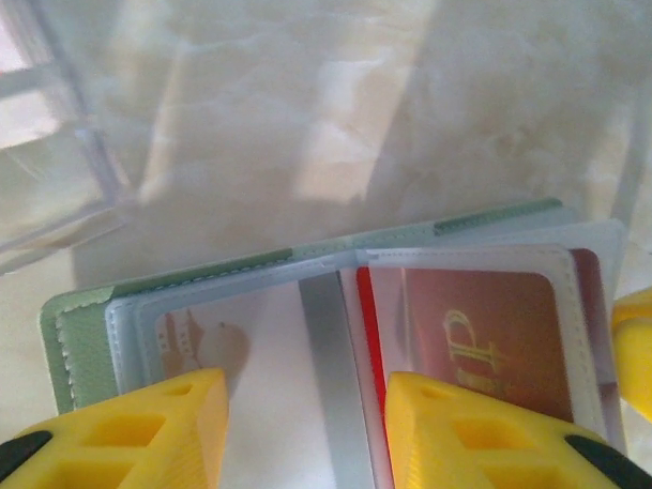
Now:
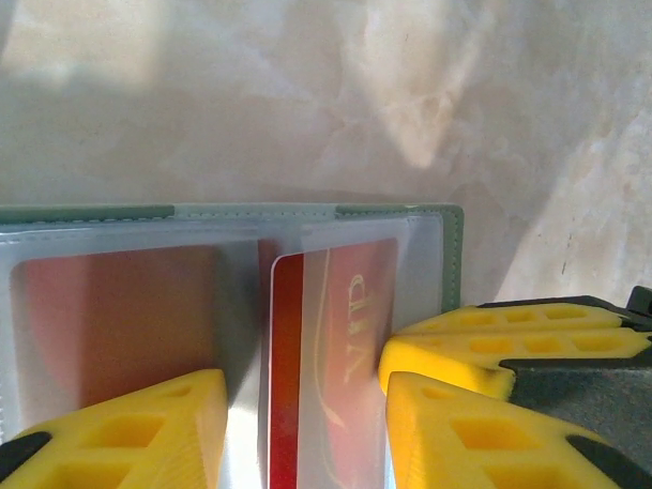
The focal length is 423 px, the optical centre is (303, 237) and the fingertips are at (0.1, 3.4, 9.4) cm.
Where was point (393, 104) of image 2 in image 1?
[465, 148]
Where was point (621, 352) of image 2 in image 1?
out of view
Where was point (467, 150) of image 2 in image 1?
[549, 178]
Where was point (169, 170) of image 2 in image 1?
[271, 236]
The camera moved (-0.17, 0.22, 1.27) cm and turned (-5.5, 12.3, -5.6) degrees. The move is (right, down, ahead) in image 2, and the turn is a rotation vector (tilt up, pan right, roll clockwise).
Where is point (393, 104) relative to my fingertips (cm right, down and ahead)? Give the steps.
Match in image 1: (465, 148)
Lens distortion: small
Without the rotation = (465, 148) rotated by (5.5, -12.3, 5.6) degrees = (379, 123)
Shift in y = 123 - 104 = 19 px
Pixels from centre = 123 - 237 = -114 px
Depth = (focal length * move down - pixels from centre * move ahead) / shift = (423 * 0.22 - (-114) * 1.27) / 19 = (93.06 - (-144.78)) / 19 = 237.84 / 19 = 12.5 cm
Right of the camera = (x - centre x) * depth / focal length = (393 - 303) * 12.5 / 423 = 2.7 cm
Down from the camera = (y - centre y) * depth / focal length = (104 - 237) * 12.5 / 423 = -3.9 cm
From the fingertips = (right, down, depth) - fingertips = (2.7, -3.9, 12.5) - (0.1, 3.4, 9.4) = (2.6, -7.3, 3.1) cm
Between the fingers? no
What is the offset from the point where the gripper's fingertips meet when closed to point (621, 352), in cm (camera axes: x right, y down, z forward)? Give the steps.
Match in image 1: out of view, so can't triangulate
Depth by eye: about 9.2 cm
Right of the camera = (x - centre x) * depth / focal length = (621 - 303) * 9.2 / 423 = 6.9 cm
Down from the camera = (y - centre y) * depth / focal length = (352 - 237) * 9.2 / 423 = 2.5 cm
From the fingertips = (right, down, depth) - fingertips = (6.9, 2.5, 9.2) - (0.1, 3.4, 9.4) = (6.8, -0.9, -0.2) cm
Between the fingers? no
